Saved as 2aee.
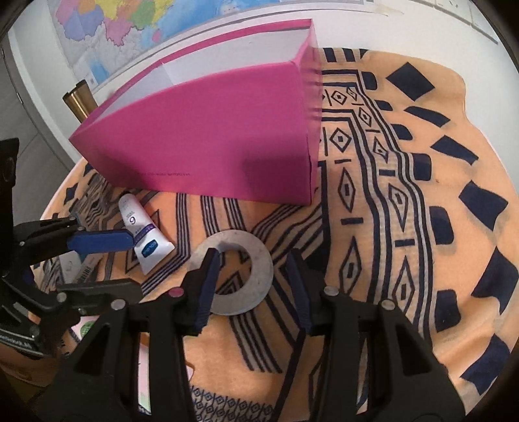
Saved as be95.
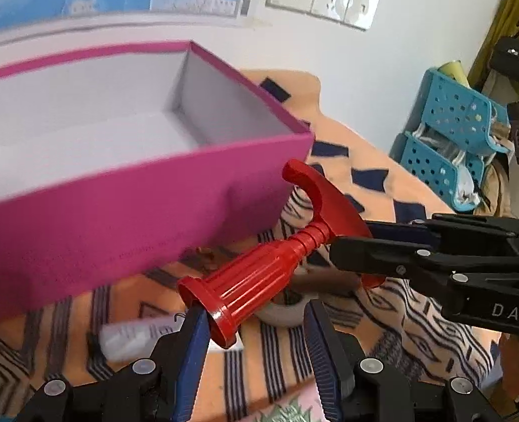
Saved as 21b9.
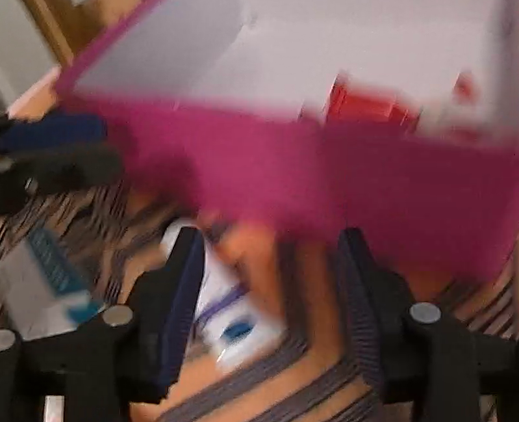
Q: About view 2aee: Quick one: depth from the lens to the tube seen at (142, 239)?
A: roughly 153 millimeters
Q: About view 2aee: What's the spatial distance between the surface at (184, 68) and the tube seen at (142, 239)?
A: roughly 319 millimeters
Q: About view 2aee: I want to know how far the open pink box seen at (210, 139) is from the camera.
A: roughly 116 millimeters
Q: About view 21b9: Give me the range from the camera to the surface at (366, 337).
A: roughly 87 millimeters
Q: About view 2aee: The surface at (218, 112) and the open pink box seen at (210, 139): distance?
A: roughly 23 millimeters
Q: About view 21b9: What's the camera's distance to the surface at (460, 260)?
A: roughly 175 millimeters
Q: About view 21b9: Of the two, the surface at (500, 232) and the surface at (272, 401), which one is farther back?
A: the surface at (272, 401)
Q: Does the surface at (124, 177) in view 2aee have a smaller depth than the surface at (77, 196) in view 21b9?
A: yes
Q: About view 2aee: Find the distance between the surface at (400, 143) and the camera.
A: roughly 157 millimeters
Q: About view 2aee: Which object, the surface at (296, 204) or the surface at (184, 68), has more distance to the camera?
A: the surface at (184, 68)
